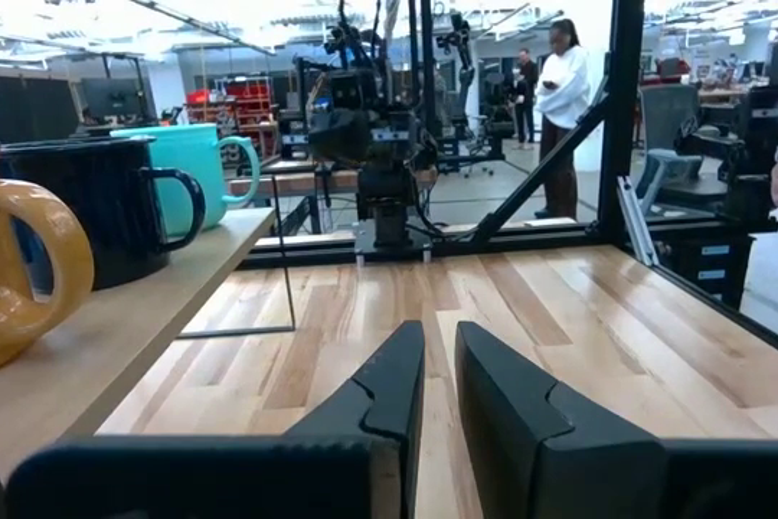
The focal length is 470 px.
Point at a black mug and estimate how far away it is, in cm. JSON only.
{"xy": [94, 170], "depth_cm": 27.9}
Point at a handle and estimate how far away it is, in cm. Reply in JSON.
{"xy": [159, 172], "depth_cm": 31.3}
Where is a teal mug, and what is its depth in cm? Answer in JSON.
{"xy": [185, 149], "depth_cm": 39.7}
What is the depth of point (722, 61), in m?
4.00
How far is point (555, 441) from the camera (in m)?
0.06
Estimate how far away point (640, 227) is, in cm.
72.1
